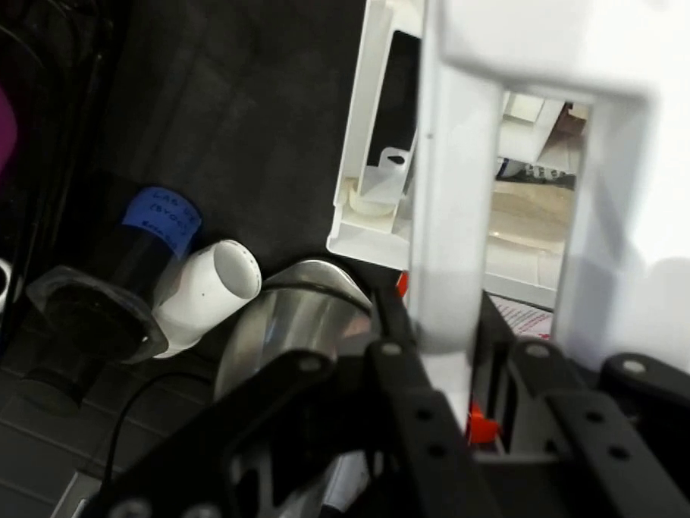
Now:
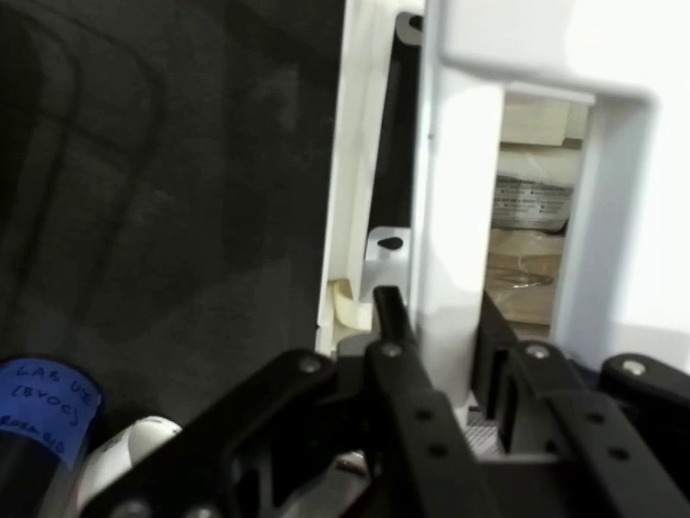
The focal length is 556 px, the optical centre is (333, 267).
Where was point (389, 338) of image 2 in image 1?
on the gripper
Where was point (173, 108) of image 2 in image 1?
[264, 48]
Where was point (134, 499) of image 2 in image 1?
on the gripper
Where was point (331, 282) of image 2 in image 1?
[348, 178]
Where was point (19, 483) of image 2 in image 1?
[151, 260]
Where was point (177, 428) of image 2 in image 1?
[245, 250]
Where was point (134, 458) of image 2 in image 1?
[216, 262]
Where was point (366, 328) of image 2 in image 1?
[365, 213]
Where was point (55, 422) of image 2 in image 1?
[173, 231]
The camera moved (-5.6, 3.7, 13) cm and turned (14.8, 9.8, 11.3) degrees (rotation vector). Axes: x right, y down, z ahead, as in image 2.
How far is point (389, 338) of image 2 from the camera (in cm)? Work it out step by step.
Match in image 1: it moves with the camera, so can't triangulate
Depth by eye ≈ 13.7 cm
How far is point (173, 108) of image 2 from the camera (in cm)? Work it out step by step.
Match in image 1: (264, 48)
Lens distortion: small
Corrected for the turn = (264, 48) rotated by (-14.8, -9.8, -11.3) degrees = (144, 222)
Disparity in y = 222 - 108 = 114 px
Pixels from centre = 222 - 267 = -45 px
Depth = (focal length · move down - pixels from centre · move ahead) / disparity = (556 · 3.7 - (-45) · 13) / 114 = (2057.2 - (-585)) / 114 = 2642.2 / 114 = 23.2 cm
